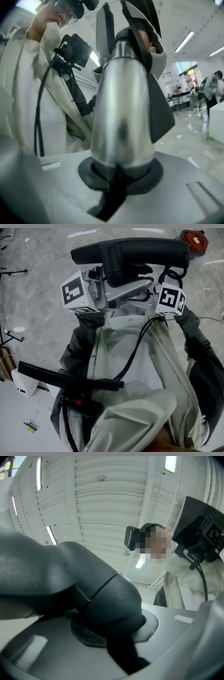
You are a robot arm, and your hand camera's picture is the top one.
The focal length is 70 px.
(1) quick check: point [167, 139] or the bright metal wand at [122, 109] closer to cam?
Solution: The bright metal wand at [122, 109].
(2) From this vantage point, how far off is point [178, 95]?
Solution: 2.06 meters.
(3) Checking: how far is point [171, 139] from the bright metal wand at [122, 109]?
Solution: 1.69 meters.
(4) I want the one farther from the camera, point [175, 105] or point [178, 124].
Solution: Point [175, 105].
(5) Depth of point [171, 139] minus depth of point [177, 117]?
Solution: -0.78 meters.
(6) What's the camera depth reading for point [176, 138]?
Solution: 0.94 meters.
